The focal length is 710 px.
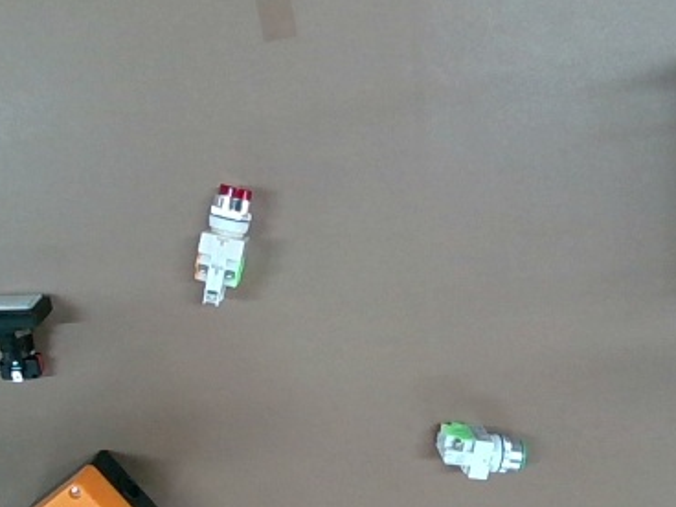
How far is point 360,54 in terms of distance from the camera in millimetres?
509

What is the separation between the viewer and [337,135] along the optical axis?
1.691 feet

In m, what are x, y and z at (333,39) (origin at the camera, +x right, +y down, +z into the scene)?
(-0.003, -0.148, 0.507)

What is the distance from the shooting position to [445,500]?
0.55 meters

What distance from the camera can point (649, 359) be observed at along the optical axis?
1.782 feet

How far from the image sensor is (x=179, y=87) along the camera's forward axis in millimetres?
508

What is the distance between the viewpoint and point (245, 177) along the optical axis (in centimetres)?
51.8

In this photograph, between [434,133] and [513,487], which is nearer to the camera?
[434,133]

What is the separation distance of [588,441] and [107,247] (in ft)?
1.30

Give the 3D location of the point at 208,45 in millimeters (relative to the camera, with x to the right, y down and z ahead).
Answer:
(-90, -144, 505)

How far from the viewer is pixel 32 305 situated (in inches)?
19.54

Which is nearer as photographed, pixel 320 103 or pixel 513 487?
pixel 320 103

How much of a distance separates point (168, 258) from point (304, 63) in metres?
0.17

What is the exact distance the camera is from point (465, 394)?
0.54 meters

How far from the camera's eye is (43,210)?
51.6 centimetres

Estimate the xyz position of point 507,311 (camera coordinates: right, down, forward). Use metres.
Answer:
(0.128, 0.044, 0.535)

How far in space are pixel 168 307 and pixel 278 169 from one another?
0.428 feet

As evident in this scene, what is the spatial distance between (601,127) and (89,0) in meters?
0.37

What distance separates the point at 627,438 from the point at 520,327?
0.13m

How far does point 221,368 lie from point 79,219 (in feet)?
0.49
